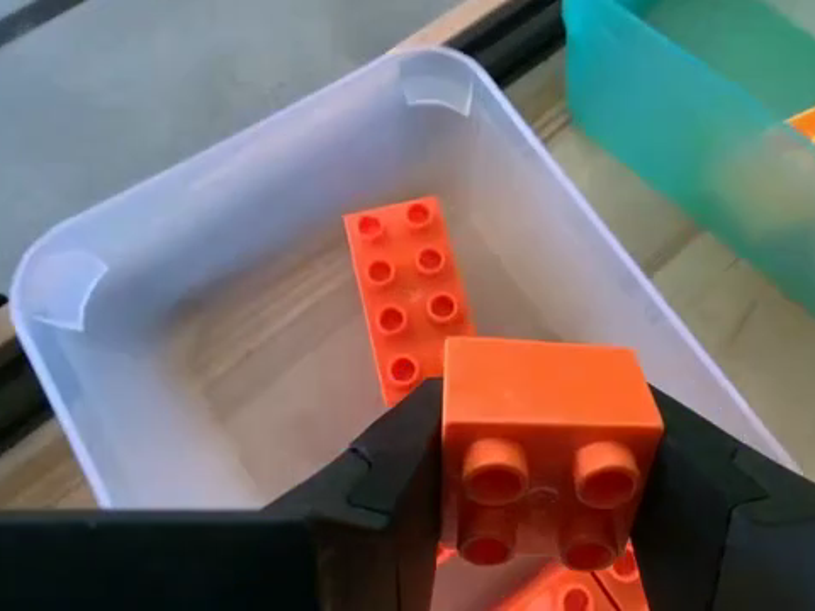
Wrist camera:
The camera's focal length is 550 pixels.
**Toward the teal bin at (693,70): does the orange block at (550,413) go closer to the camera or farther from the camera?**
farther

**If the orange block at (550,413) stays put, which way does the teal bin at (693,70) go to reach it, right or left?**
left

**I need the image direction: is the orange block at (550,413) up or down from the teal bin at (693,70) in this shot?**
down

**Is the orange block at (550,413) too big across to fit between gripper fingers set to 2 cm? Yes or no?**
yes

